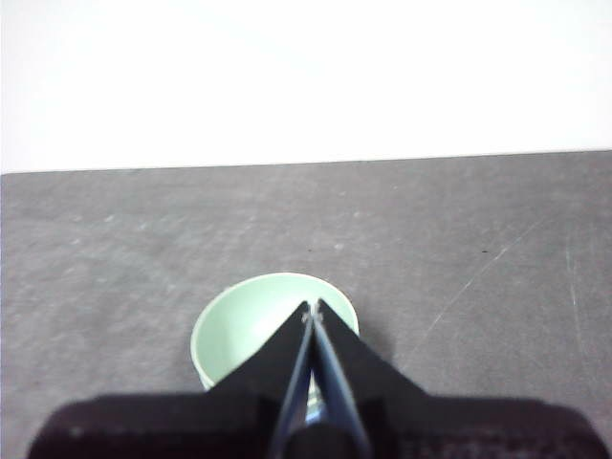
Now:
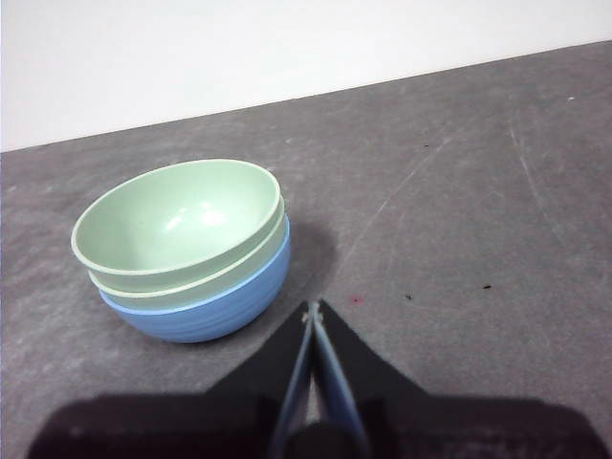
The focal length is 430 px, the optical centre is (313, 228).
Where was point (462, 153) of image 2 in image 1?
[517, 269]
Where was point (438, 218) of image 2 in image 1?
[487, 344]
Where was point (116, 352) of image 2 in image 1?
hidden
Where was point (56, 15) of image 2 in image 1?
[163, 64]
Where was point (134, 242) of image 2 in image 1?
[228, 330]
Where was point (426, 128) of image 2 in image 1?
[487, 229]
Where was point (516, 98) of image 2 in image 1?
[578, 208]
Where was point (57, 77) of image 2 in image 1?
[156, 116]
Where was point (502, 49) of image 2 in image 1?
[572, 142]
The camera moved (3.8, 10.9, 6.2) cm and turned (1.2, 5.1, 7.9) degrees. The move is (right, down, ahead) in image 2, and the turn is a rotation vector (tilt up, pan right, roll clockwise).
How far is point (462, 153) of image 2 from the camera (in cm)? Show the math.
In image 1: (517, 269)
Lens distortion: small
With the camera's turn undone = (517, 269) rotated by (-1.2, -5.1, -7.9) degrees = (476, 252)
Shift in y = 252 - 153 = 99 px
Pixels from centre = 252 - 228 = 24 px
Depth = (focal length · move down - pixels from centre · move ahead) / shift = (430 · 10.9 - 24 · 6.2) / 99 = (4687 - 148.8) / 99 = 4538.2 / 99 = 45.8 cm
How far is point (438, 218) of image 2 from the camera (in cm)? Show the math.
In image 1: (487, 344)
Lens distortion: small
With the camera's turn undone = (487, 344) rotated by (-1.2, -5.1, -7.9) degrees = (459, 328)
Shift in y = 328 - 218 = 110 px
Pixels from centre = 328 - 228 = 100 px
Depth = (focal length · move down - pixels from centre · move ahead) / shift = (430 · 10.9 - 100 · 6.2) / 110 = (4687 - 620) / 110 = 4067 / 110 = 37.0 cm
